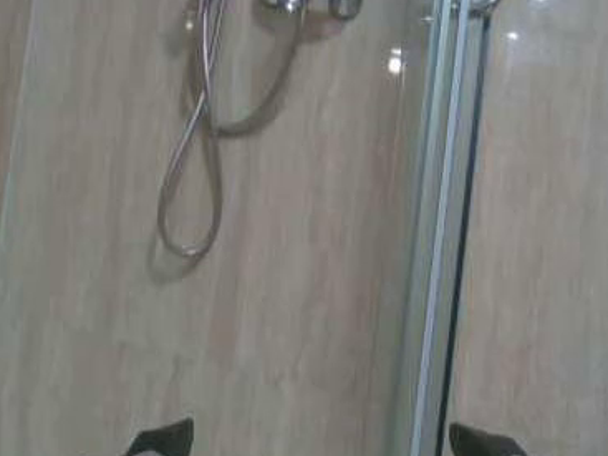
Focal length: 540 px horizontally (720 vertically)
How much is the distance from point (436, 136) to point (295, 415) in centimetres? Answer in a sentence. Point (295, 415) lies at a distance from point (436, 136) of about 51.3 centimetres.
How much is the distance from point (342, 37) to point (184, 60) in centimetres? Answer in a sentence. Point (184, 60) lies at a distance from point (342, 37) of about 31.1 centimetres.
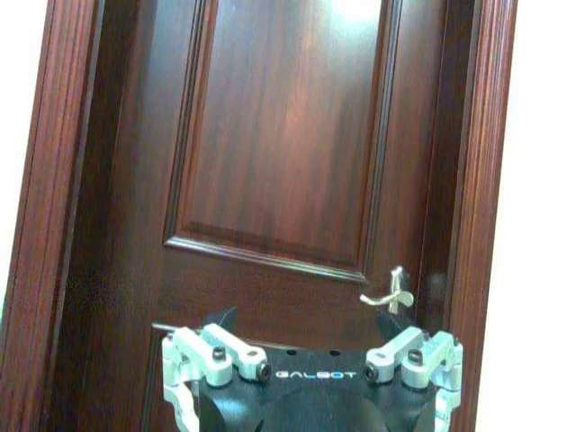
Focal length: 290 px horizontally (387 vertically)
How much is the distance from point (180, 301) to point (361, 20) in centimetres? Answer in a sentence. Point (361, 20) lies at a distance from point (180, 301) of about 59.9 centimetres.
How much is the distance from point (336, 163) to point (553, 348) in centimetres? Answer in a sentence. Point (553, 348) lies at a distance from point (336, 163) of about 51.6 centimetres.
